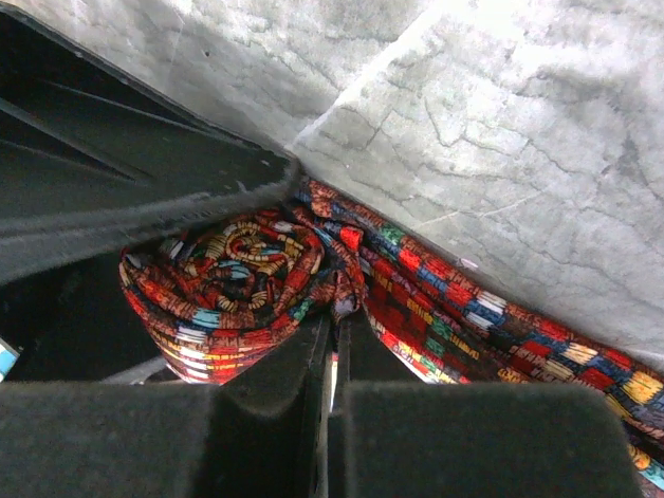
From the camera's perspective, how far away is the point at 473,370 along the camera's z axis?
11.5 cm

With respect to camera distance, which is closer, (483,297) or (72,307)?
(483,297)

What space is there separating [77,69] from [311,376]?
0.097 metres

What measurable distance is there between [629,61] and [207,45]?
0.308ft

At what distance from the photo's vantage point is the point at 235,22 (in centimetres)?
10.3

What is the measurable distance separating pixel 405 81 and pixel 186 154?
59 millimetres

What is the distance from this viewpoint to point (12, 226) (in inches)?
3.80

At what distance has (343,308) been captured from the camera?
0.125 m

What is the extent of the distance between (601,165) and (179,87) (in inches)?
4.55

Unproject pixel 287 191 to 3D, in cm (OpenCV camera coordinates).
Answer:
(-1.1, -1.5, 12.0)

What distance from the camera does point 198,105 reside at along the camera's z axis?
0.138 m

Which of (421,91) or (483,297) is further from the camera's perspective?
(483,297)

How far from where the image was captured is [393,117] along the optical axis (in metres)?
0.093

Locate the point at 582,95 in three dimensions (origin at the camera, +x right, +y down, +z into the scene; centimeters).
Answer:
(3.7, -2.3, 6.6)

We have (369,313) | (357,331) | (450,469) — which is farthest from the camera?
(369,313)

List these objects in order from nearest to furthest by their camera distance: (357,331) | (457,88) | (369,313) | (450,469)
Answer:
(450,469) < (457,88) < (357,331) < (369,313)

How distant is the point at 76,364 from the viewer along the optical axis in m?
0.160

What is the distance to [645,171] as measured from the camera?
68mm

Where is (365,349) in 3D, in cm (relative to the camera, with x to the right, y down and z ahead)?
(0.7, 2.1, 9.4)

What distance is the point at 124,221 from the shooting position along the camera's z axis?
10.4cm

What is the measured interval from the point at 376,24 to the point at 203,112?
75 millimetres

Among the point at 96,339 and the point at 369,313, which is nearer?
the point at 369,313
